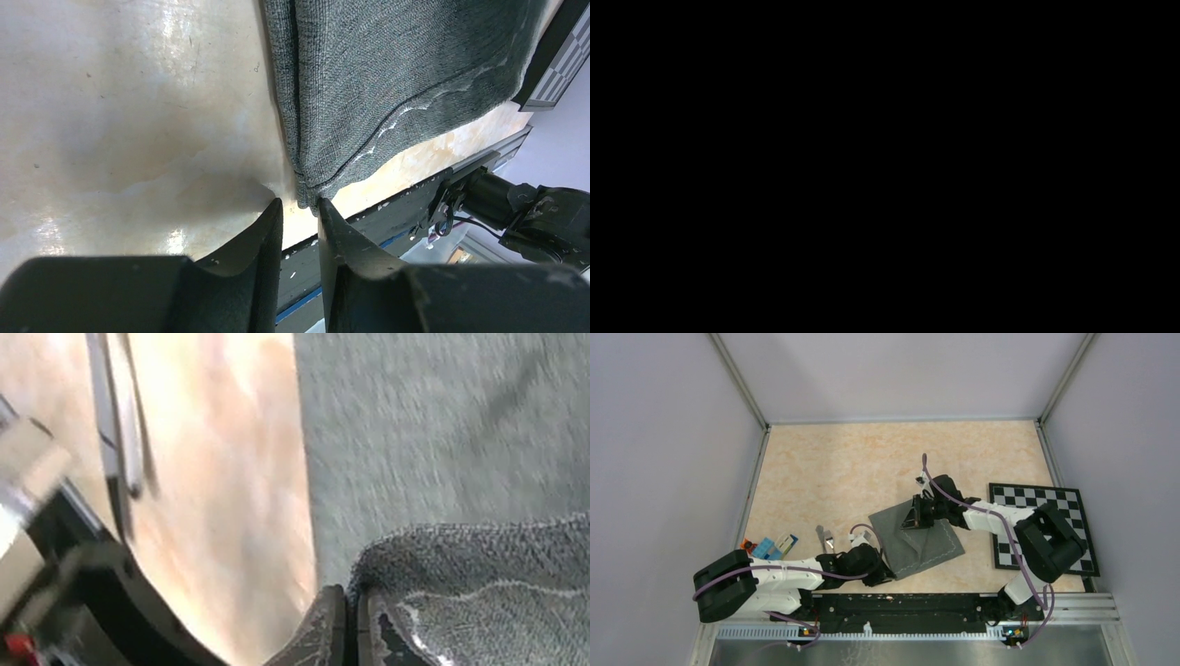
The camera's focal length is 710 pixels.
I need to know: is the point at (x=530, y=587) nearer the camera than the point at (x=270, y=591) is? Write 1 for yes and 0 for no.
1
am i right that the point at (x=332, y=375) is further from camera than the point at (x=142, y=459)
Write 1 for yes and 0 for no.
0
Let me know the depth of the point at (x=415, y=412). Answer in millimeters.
199 mm
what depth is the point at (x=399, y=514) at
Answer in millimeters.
215 mm
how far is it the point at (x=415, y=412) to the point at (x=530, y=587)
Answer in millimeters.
62 mm
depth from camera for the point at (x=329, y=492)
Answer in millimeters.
238 mm
